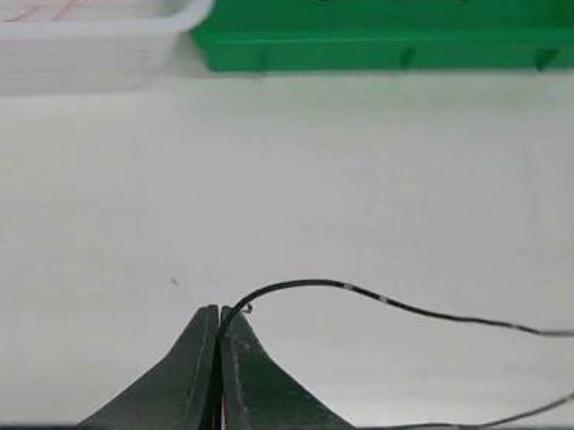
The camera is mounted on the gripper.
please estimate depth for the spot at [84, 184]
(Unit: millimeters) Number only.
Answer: 481
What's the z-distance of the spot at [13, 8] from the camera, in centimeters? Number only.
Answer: 52.4
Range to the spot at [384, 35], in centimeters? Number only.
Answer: 49.5
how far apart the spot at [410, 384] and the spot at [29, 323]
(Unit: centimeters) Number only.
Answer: 29.3
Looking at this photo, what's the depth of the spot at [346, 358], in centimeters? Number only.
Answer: 45.8
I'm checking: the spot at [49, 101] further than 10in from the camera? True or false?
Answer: true
